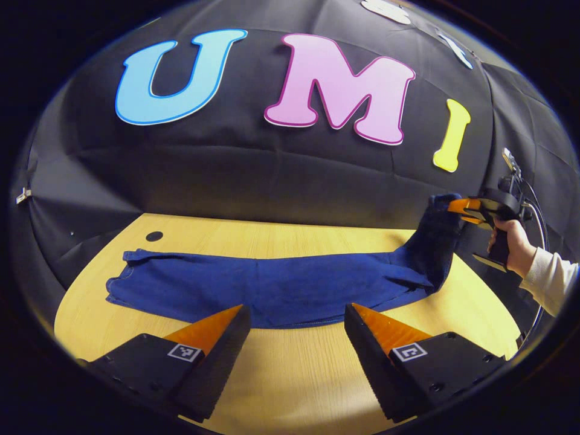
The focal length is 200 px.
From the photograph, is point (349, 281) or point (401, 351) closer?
point (401, 351)

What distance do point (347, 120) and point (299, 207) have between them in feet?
0.932

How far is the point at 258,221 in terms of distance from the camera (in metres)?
0.571

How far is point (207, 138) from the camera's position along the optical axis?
361mm

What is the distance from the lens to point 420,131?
37.3 centimetres

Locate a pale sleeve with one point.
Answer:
(552,279)

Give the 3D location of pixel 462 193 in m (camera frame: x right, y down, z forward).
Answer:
(0.663, -0.113, 0.519)

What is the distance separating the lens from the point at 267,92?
309 mm

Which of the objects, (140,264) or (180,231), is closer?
(140,264)

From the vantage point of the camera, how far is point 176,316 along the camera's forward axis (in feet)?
0.798

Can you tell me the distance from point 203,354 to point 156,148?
0.480 meters

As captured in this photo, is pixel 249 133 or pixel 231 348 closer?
pixel 231 348

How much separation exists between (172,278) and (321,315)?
291 millimetres

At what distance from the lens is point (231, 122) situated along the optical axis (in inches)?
13.58

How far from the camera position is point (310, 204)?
1.701ft

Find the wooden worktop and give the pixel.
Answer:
(298, 374)

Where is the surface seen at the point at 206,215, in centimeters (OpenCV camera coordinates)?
(-24.7, -0.8, 53.8)

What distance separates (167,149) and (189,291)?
357 mm

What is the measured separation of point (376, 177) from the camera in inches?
18.15

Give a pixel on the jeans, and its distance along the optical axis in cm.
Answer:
(273, 287), 34.6 cm
